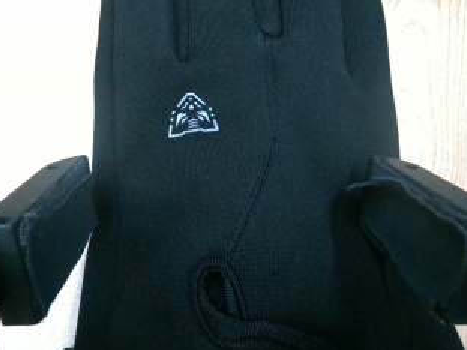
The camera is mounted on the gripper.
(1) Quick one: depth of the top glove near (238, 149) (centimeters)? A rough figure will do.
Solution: approx. 10 cm
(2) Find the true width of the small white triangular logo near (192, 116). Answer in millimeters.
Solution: approx. 13 mm
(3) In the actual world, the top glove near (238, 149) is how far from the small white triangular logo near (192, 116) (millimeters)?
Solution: approx. 18 mm
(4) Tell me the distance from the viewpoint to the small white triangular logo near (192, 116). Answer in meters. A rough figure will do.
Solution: approx. 0.10 m
